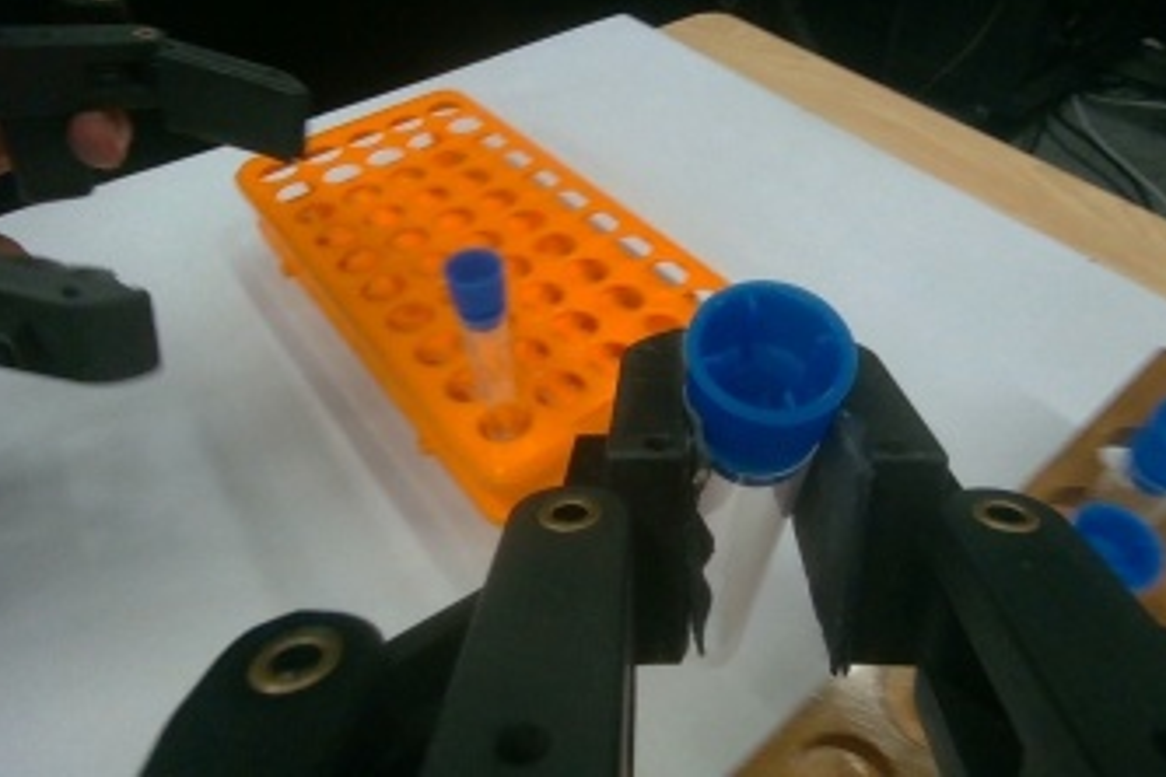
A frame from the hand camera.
<question>If motion from the blue-capped test tube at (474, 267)'s position to the blue cap at (768, 344)'s position continued one more equal step, would it end up to the left or right of the blue cap at (768, 344)?</question>
<answer>right</answer>
<question>Sweeping the blue-capped test tube closer to the blue cap at (768, 344): fingers go on which side of the blue-capped test tube, left or right, in the camera view?</question>
<answer>left</answer>
